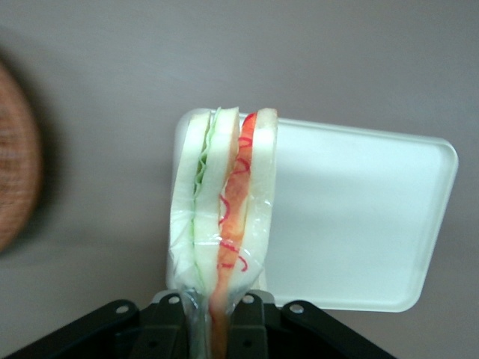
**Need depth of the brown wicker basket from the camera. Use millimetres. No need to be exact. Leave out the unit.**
299

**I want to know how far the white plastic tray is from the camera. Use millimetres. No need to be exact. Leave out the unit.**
403

